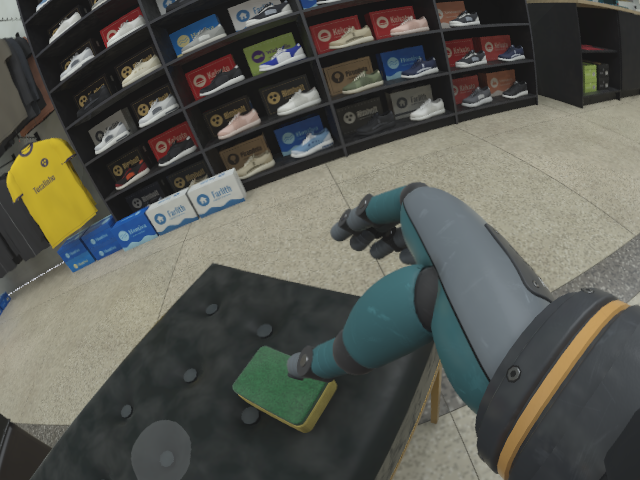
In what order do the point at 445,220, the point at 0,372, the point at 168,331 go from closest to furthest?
1. the point at 445,220
2. the point at 168,331
3. the point at 0,372

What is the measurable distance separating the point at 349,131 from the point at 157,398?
2.022 meters

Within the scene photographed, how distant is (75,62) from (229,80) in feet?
3.611

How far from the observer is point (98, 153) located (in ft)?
5.377

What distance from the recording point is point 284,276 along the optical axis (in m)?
1.176

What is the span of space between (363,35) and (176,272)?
1.742 m

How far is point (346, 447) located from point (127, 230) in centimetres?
211.2

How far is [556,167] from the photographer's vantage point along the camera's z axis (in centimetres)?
118.7

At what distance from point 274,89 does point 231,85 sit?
30.3cm

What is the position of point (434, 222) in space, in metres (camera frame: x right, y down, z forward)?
(0.041, -0.006, 0.105)

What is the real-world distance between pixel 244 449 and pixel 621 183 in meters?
1.716

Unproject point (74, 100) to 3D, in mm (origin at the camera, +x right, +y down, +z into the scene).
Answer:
(-1749, -994, 1527)

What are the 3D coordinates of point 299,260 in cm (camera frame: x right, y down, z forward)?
(-8.2, 8.2, 122.9)

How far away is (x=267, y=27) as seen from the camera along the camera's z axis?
5.216ft

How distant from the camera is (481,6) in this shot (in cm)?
170.9

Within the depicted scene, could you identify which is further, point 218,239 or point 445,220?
point 218,239

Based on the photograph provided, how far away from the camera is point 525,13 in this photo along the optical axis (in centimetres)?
149.0

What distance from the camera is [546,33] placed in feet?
5.353

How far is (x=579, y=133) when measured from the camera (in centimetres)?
138.1

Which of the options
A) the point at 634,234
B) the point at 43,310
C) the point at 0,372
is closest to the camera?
the point at 634,234

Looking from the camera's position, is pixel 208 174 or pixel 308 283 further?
pixel 208 174

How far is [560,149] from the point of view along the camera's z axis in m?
1.302
